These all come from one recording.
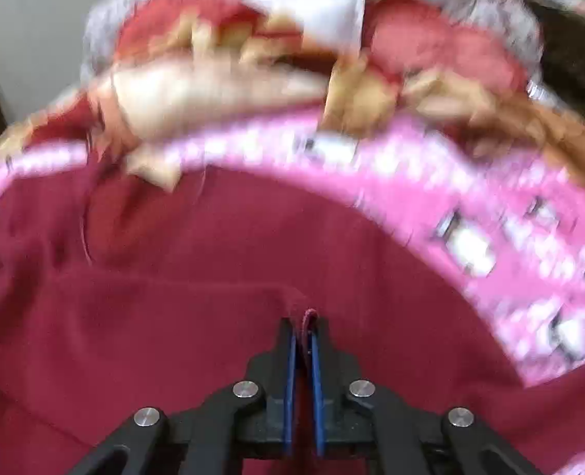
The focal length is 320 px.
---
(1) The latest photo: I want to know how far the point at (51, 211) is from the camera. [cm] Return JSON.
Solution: {"value_cm": 19.3}
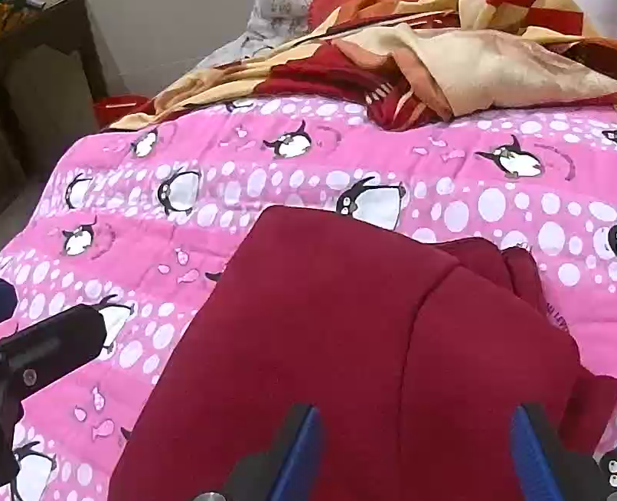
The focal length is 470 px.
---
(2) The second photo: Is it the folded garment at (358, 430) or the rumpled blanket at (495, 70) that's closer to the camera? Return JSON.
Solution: {"value": "folded garment"}
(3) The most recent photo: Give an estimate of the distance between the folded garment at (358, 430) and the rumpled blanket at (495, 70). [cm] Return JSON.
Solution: {"value_cm": 32.1}
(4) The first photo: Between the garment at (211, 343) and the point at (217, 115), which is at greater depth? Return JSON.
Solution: {"value": "point at (217, 115)"}
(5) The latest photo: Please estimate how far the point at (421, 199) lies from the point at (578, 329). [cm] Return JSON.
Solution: {"value_cm": 13.7}
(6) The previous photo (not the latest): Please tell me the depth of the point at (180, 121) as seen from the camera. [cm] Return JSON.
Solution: {"value_cm": 24.4}
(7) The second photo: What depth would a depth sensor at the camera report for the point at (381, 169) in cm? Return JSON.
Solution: {"value_cm": 34.0}
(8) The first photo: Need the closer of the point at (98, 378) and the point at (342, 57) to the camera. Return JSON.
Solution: {"value": "point at (98, 378)"}
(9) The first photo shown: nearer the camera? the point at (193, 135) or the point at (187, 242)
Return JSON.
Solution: {"value": "point at (187, 242)"}
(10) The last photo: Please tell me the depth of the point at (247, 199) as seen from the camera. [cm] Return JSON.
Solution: {"value_cm": 38.5}
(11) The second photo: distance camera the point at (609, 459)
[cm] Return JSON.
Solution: {"value_cm": 17.6}
